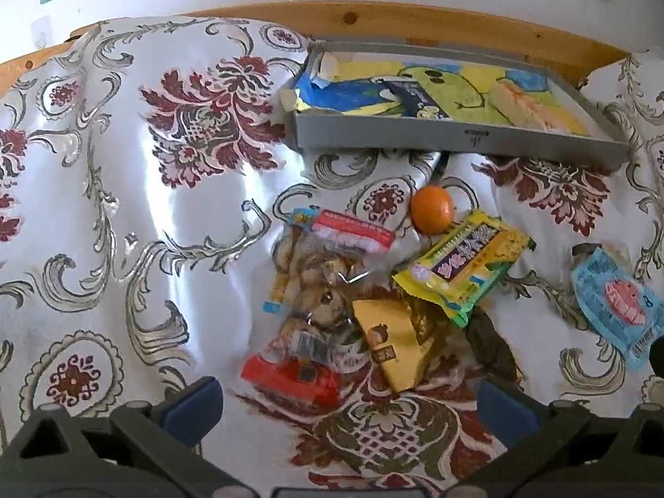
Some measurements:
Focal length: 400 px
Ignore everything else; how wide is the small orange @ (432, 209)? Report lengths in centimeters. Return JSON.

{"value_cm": 3.4}

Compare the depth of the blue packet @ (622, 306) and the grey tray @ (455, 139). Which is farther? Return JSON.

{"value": "grey tray"}

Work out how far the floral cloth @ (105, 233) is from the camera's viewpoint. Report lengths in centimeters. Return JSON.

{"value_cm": 25.3}

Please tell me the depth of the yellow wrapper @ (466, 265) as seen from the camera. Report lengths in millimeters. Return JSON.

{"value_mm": 261}

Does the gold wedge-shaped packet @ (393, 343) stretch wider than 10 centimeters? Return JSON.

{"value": false}

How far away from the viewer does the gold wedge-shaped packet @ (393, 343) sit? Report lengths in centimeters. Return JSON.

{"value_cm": 23.6}

